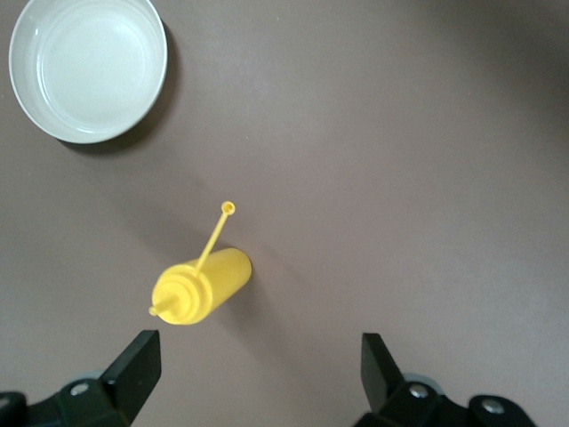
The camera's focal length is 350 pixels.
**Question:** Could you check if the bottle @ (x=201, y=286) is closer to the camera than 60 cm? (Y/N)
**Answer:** Y

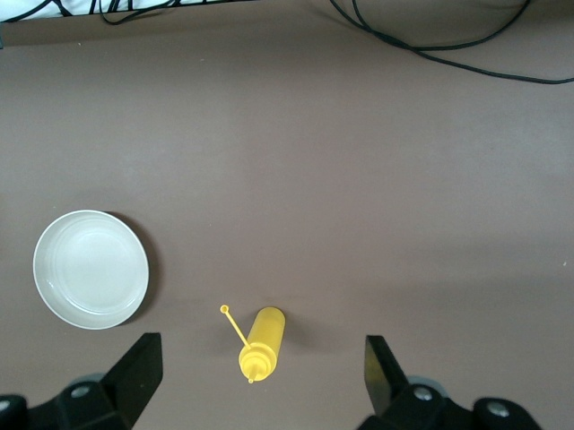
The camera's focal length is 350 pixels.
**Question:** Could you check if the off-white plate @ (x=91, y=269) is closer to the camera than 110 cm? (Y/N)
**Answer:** Y

